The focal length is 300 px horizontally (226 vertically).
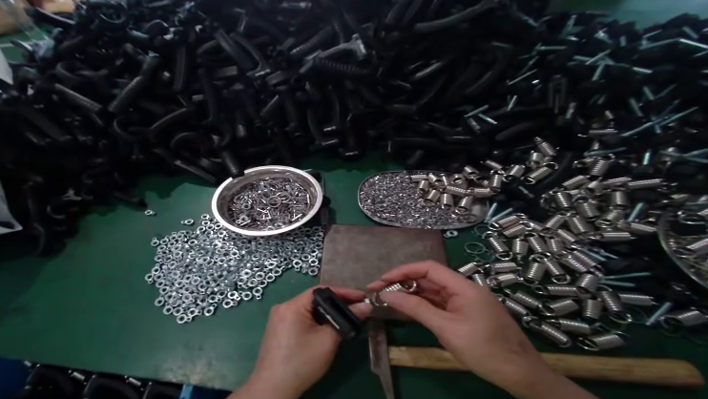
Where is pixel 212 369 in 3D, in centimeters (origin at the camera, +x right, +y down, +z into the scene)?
(-15.6, 25.2, 30.5)

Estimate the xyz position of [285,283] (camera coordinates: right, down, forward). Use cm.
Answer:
(-9.1, 14.5, 37.7)

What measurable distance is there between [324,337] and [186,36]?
59.1 cm

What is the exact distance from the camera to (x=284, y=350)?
8.98 inches

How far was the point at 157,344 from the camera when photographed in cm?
31.4

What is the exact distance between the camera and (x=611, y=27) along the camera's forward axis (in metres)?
0.434

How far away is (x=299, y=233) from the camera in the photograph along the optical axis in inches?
16.66

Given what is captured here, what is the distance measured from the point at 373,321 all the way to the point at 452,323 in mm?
112

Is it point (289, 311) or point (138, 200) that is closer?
point (289, 311)

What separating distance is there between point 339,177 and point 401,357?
1.095ft

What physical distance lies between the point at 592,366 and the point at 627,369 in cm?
3.0

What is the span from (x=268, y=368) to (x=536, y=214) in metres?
0.411

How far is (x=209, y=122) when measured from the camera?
1.417 ft

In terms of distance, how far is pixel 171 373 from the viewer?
298mm

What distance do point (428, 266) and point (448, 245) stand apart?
0.182m

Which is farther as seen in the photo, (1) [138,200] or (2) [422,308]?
(1) [138,200]

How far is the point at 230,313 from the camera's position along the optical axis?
34.5 cm

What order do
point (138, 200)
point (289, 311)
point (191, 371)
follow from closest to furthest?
point (289, 311) → point (191, 371) → point (138, 200)

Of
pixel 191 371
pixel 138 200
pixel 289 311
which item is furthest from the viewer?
pixel 138 200

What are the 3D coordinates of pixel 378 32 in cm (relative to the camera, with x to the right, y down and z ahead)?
(3.2, -33.9, 47.3)

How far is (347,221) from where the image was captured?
44.7cm

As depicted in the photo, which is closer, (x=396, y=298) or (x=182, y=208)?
(x=396, y=298)

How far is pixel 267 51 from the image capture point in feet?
1.493
